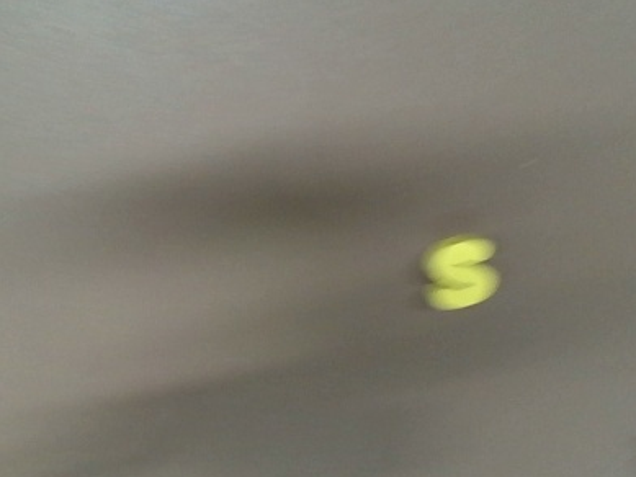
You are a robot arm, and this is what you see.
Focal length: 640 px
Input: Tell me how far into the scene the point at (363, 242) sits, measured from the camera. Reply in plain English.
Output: 8.8 inches or so.
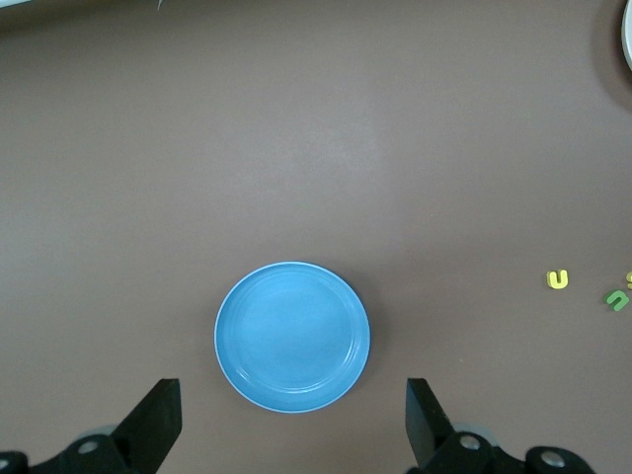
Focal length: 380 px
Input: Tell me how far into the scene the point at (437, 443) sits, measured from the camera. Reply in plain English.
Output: 4.4 inches or so.
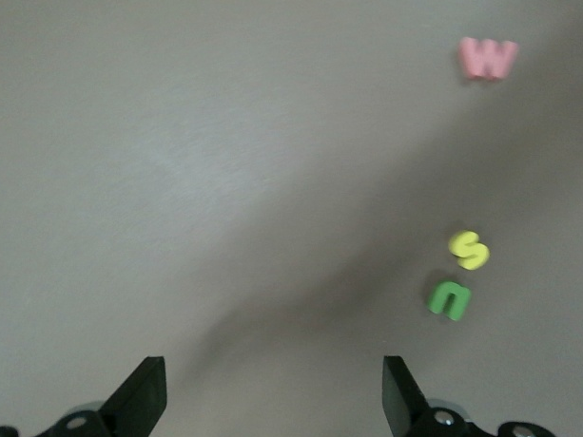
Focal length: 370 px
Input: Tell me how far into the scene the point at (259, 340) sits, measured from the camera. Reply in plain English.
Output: 9.6 inches or so.
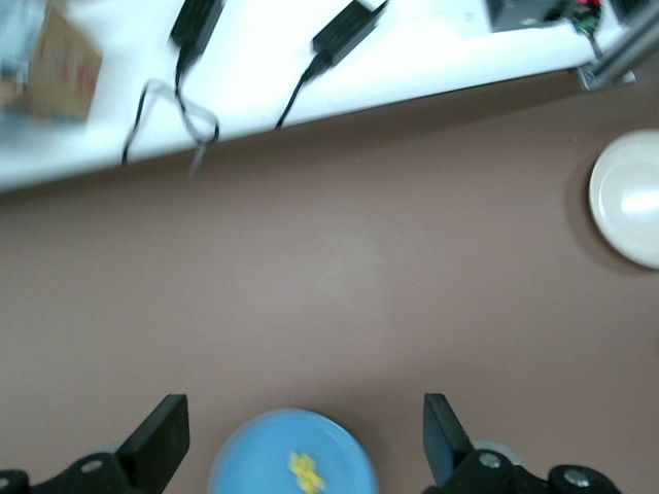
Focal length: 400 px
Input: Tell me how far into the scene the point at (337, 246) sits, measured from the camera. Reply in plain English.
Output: 22.1 inches or so.
